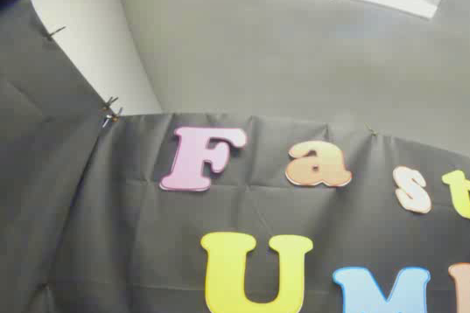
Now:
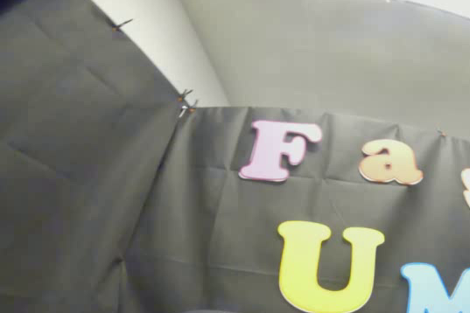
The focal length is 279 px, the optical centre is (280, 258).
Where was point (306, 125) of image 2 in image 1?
[231, 130]
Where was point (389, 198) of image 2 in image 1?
[318, 201]
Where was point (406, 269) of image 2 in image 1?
[338, 274]
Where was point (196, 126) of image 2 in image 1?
[118, 136]
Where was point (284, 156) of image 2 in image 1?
[206, 163]
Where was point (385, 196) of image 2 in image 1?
[313, 200]
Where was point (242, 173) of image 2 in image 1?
[162, 184]
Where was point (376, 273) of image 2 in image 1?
[307, 281]
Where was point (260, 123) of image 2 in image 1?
[183, 130]
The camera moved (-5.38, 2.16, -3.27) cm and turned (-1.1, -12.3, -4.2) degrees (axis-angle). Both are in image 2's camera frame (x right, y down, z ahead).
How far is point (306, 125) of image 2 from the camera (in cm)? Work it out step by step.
In image 1: (231, 130)
Lens distortion: too large to triangulate
Depth ≈ 112.2 cm
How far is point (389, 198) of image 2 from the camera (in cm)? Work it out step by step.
In image 1: (318, 201)
Lens distortion: too large to triangulate
Depth ≈ 97.4 cm
